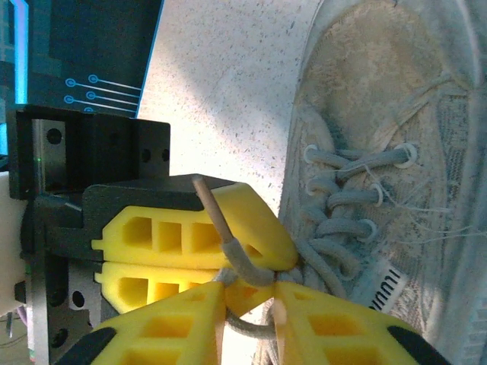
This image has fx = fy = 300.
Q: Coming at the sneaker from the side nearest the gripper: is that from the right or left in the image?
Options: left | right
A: left
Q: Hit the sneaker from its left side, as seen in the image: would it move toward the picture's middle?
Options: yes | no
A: no
